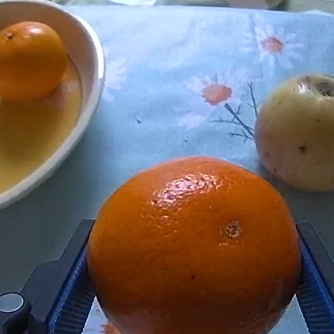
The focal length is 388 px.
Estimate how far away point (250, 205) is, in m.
0.092
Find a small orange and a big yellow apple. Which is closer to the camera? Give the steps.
Small orange: at (26, 62), depth ≈ 22.6 cm
Big yellow apple: at (313, 133), depth ≈ 19.9 cm
Compare the depths: 19.9 < 22.6
Closer to the camera: big yellow apple
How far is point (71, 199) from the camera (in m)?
0.225
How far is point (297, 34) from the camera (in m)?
0.329
